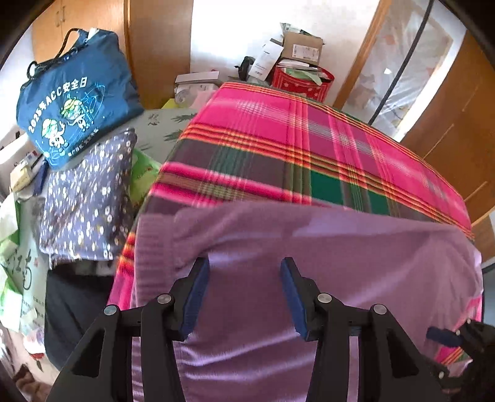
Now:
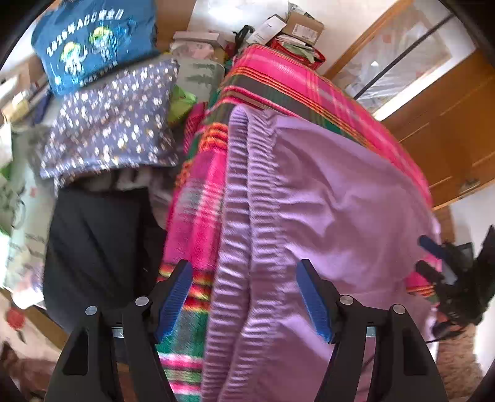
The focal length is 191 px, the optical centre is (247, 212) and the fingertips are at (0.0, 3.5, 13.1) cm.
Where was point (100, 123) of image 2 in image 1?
[71, 210]
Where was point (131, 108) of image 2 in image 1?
[86, 199]
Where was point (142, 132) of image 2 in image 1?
[93, 229]
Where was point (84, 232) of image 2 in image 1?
[66, 310]
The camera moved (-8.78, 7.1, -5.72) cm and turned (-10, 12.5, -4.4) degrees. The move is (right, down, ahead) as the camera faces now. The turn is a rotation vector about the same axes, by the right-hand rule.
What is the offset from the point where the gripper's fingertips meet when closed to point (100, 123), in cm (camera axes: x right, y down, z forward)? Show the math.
In image 1: (71, 210)
Lens distortion: too large to triangulate
Depth ≈ 18.0 cm
Right of the camera ≈ -19.9 cm
Down from the camera ≈ -12.1 cm
Offset = (right, down, depth) − fingertips = (-19.9, -12.1, 18.0) − (0.0, 3.5, 13.1) = (-19.9, -15.6, 4.9) cm
Between the fingers? no
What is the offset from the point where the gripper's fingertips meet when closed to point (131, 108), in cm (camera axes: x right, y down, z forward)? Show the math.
In image 1: (86, 199)
Lens distortion: too large to triangulate
Depth ≈ 17.8 cm
Right of the camera ≈ -14.2 cm
Down from the camera ≈ -13.0 cm
Offset = (right, down, depth) − fingertips = (-14.2, -13.0, 17.8) − (0.0, 3.5, 13.1) = (-14.2, -16.5, 4.7) cm
Between the fingers? no
